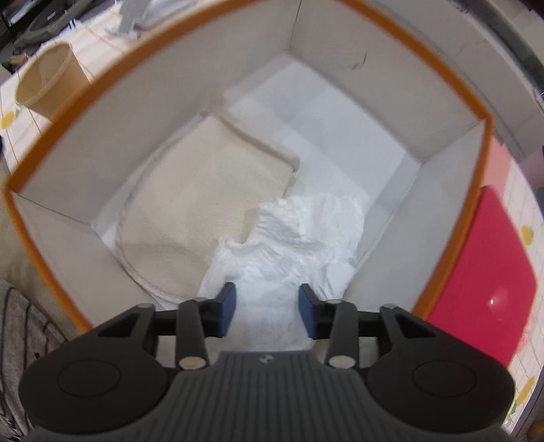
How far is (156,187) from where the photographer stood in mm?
206

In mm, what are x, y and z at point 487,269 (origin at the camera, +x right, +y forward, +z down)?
(142, 119, 25)

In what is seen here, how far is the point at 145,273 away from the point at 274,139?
0.556 feet

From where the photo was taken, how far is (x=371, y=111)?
0.785 ft

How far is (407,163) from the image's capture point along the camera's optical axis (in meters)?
0.245

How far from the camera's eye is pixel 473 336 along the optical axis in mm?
111

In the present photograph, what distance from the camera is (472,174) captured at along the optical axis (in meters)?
0.140

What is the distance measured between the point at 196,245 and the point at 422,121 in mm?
238

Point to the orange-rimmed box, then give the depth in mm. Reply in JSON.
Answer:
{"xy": [483, 163], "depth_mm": 133}

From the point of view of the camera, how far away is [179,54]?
0.149 metres

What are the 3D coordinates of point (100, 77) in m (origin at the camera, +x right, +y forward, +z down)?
(-0.102, 0.110, -0.093)

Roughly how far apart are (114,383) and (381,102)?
28.5 cm

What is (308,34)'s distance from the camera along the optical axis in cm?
20.5

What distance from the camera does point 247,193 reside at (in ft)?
0.685

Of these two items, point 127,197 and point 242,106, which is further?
point 242,106

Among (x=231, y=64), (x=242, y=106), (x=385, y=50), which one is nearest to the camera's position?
(x=385, y=50)

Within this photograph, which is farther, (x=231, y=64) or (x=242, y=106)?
(x=242, y=106)

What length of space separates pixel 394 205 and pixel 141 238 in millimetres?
242
